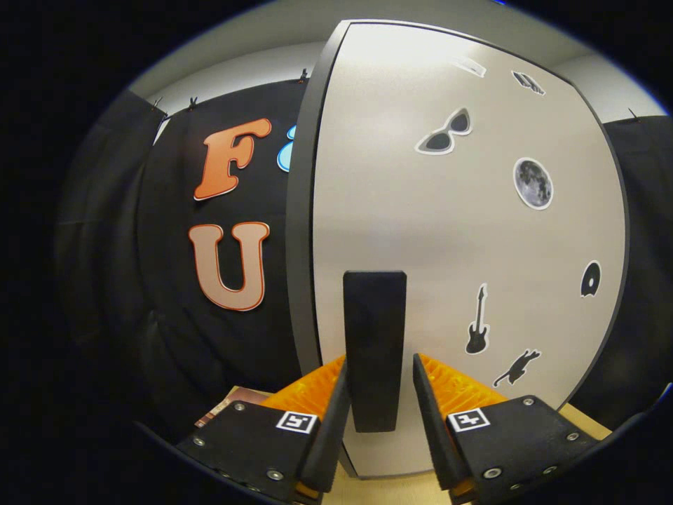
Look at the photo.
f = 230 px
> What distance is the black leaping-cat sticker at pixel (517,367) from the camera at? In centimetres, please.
13.8 centimetres.
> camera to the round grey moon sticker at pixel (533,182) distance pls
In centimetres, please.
12.5 centimetres.
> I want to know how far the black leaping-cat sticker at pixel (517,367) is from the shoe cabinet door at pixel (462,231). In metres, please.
0.164 metres.
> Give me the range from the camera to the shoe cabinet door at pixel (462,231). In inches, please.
5.3 inches.
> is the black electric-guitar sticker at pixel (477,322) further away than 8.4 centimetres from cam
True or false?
True.
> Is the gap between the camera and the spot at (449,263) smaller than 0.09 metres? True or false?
False.
